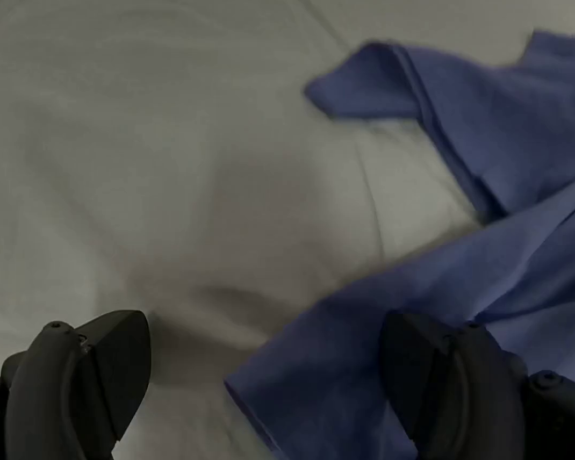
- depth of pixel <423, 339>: 3 inches
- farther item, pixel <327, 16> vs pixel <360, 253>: pixel <327, 16>
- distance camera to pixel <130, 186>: 5 inches
